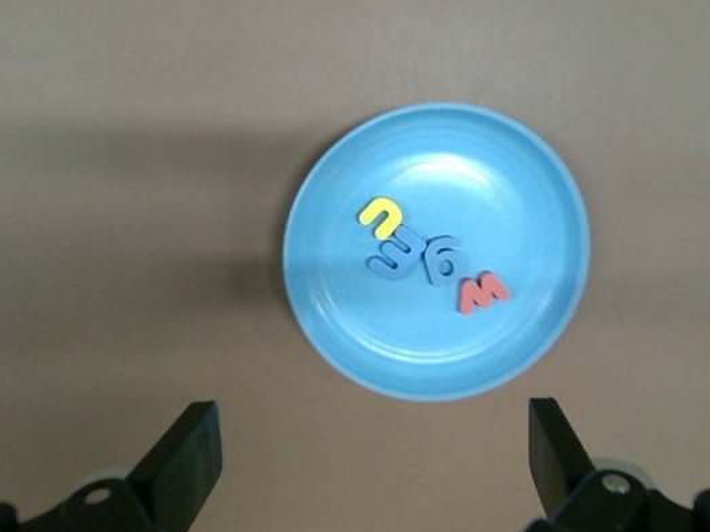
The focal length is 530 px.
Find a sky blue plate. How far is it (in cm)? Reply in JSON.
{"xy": [469, 175], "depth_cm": 36.1}
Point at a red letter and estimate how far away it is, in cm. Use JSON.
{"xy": [475, 293], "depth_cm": 37.0}
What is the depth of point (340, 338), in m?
0.367
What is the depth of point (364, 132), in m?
0.331
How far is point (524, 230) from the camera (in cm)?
37.1
